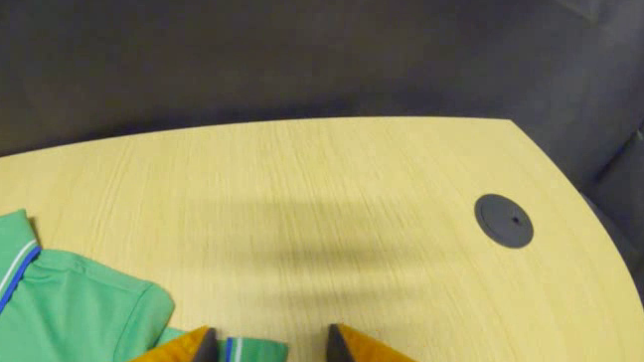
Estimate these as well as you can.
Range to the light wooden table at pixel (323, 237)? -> 7.5 in
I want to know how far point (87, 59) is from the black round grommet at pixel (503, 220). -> 13.7 in
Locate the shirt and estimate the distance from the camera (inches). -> (25, 324), 4.2 in
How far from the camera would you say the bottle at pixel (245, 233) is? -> no bottle visible
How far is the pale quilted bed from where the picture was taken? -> pale quilted bed not found
